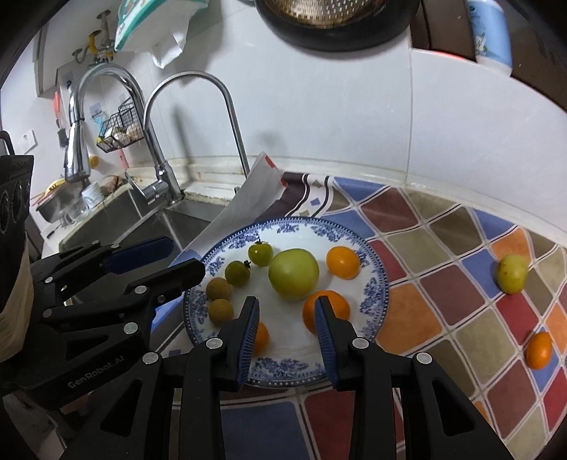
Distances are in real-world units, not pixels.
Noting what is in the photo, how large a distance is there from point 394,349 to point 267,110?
0.375m

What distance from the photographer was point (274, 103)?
0.992 ft

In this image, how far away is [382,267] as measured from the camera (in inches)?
8.42

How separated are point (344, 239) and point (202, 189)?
14.24 inches

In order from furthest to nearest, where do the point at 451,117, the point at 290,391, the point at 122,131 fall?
the point at 122,131 → the point at 451,117 → the point at 290,391

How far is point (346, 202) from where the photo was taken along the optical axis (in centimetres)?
32.2

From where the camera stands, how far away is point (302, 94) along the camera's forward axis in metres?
0.271

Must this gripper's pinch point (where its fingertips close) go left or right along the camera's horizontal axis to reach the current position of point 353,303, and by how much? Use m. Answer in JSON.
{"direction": "right", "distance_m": 0.063}

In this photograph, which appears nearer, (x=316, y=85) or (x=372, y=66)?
(x=372, y=66)

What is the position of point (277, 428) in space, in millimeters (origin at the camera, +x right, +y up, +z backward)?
(-7, -142, -124)

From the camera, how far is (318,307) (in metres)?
0.109

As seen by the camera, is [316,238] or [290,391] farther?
[316,238]

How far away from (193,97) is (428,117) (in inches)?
17.49

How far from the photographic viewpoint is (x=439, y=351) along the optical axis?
0.144m

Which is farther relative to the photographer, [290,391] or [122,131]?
[122,131]

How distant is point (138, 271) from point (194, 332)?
223 mm

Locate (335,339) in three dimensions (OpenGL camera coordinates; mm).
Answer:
(20, -39, -82)

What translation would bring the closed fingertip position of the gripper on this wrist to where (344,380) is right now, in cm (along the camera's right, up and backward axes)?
(1.9, -1.2, 6.5)

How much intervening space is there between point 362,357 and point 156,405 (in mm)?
73

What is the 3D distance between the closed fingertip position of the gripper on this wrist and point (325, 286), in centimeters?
9.8

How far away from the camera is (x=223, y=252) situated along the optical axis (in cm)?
27.1

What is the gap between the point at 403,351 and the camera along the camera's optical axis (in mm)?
155

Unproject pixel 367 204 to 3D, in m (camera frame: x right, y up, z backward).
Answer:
(0.119, 0.058, -0.304)

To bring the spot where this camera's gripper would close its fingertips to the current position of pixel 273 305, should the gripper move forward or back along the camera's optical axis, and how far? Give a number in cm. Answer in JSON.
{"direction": "forward", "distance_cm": 8.2}

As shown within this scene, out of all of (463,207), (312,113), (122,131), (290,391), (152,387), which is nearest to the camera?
(152,387)

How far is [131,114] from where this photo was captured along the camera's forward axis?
0.504 m

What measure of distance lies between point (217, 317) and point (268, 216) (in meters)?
0.180
